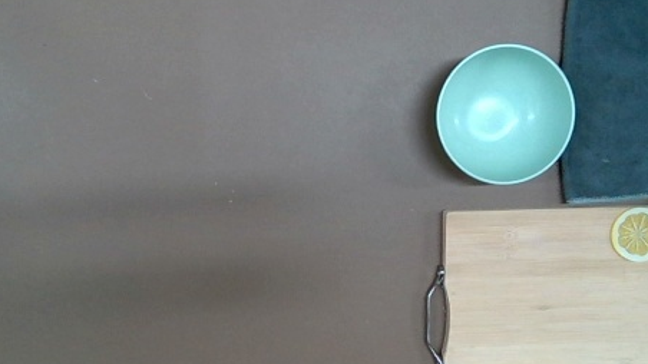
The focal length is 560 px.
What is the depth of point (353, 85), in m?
0.577
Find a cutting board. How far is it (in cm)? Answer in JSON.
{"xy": [556, 323], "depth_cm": 59.4}
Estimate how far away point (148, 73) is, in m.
0.575
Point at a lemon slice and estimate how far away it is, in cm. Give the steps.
Pixel: (638, 230)
Edges: (639, 208), (639, 261)
Size in the image = 261 - 208 = 53 px
Physical size ≈ 5.7 cm
Distance = focal length × physical size / size in the image = 560 × 5.7 / 53 = 60.2 cm
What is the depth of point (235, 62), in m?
0.574
